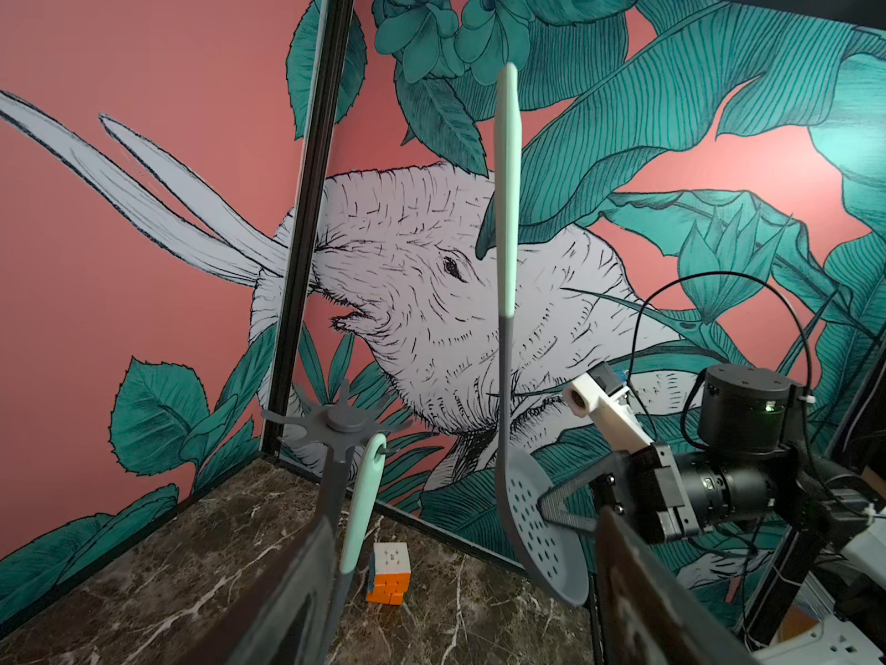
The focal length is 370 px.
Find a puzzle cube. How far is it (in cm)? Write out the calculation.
Location: (390, 564)
Opposite edges: (368, 571), (409, 574)
Apparent size = sqrt((409 - 368)^2 + (574 - 571)^2) = 41 px
Actual size ≈ 6.3 cm
Depth = focal length * actual size / apparent size = 370 * 6.3 / 41 = 56.9 cm
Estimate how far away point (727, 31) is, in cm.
55.0
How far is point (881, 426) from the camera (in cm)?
57.4
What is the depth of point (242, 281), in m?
0.68
